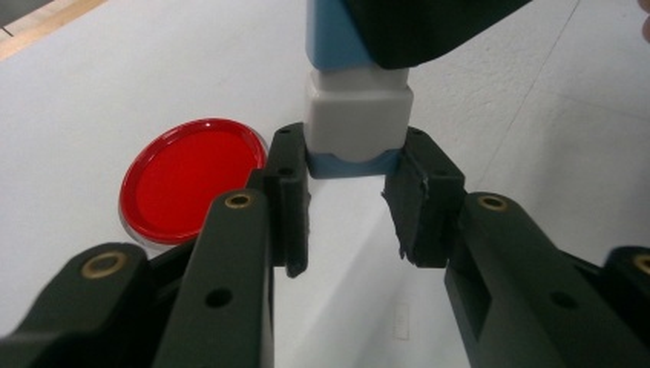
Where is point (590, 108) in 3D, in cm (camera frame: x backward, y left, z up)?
(-18.0, -14.5, 4.2)

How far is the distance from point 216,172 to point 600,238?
7.00 inches

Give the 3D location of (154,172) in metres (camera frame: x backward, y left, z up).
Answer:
(-0.176, 0.091, 0.006)

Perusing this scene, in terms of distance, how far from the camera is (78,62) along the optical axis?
276mm

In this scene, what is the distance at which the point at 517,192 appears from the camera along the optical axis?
157mm

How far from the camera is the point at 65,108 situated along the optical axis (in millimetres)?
241

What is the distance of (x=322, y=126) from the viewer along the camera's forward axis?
0.081m

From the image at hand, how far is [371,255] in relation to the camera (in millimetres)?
149

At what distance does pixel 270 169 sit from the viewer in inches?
3.03

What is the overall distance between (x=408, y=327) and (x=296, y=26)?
230 mm

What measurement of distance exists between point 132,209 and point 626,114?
25.9 cm

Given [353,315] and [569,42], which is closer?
[353,315]

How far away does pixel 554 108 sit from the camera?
0.602ft

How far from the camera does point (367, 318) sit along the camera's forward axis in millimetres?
134

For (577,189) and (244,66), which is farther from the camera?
(244,66)

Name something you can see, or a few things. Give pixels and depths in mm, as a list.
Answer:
- dark mass (430, 23): 57 mm

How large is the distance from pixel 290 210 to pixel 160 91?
21.0 cm
